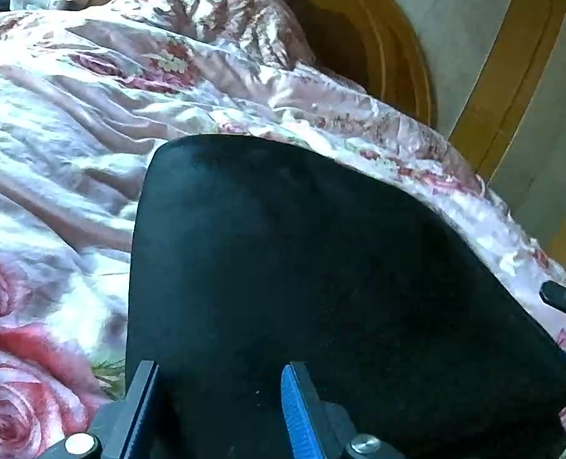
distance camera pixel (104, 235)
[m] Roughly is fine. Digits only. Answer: 0.22
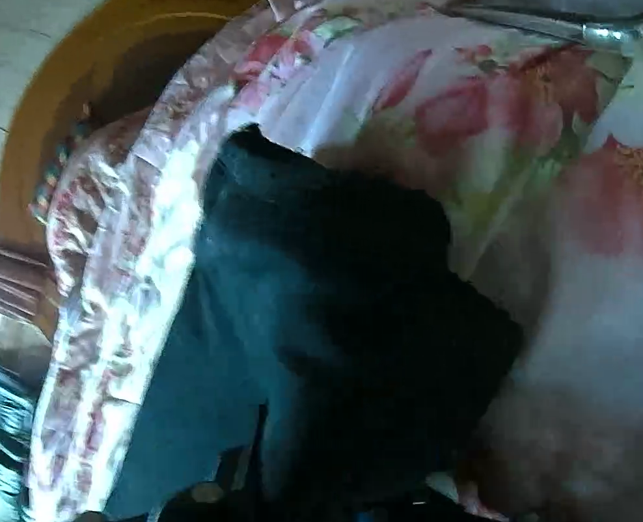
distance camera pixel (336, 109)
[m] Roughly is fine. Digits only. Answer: 0.18
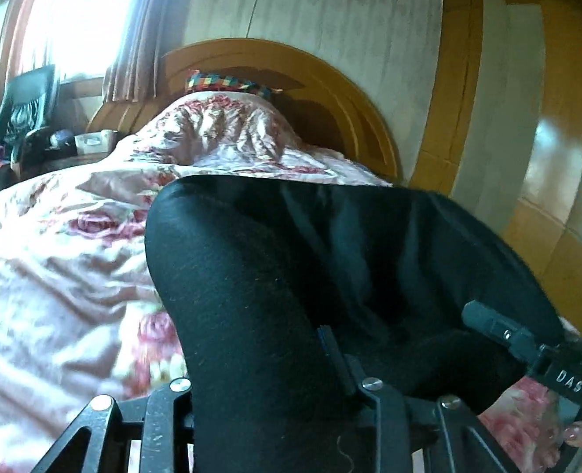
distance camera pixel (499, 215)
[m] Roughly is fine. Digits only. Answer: 1.33
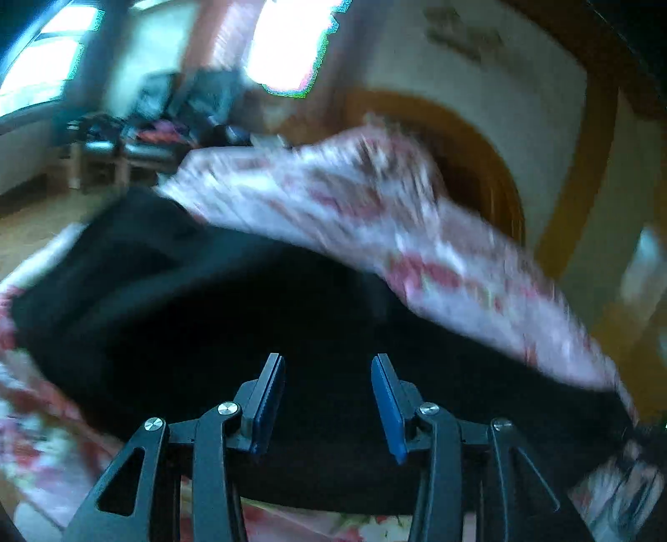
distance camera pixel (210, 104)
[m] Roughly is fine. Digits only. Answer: 1.40
